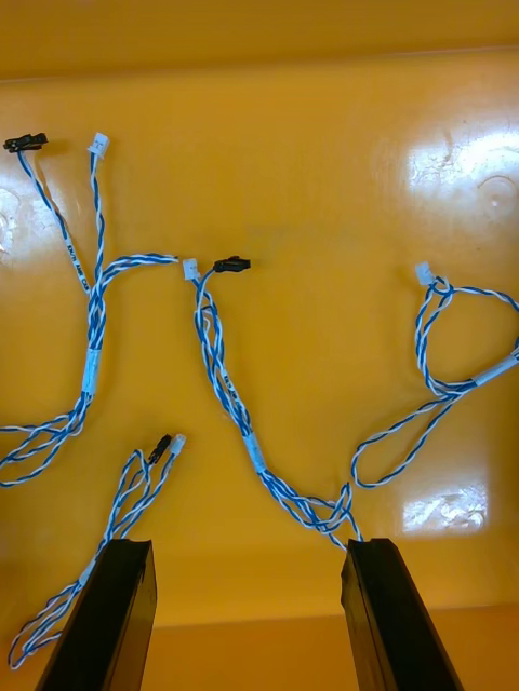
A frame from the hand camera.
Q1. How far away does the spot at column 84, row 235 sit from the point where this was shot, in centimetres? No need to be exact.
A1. The depth is 17 centimetres.

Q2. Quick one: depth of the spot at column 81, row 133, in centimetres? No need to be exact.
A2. About 16 centimetres.

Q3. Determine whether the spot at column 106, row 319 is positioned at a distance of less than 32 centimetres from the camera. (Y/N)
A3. Y

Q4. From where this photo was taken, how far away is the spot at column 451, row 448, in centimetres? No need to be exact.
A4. It's about 20 centimetres away.

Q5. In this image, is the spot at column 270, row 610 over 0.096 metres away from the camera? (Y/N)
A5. Y

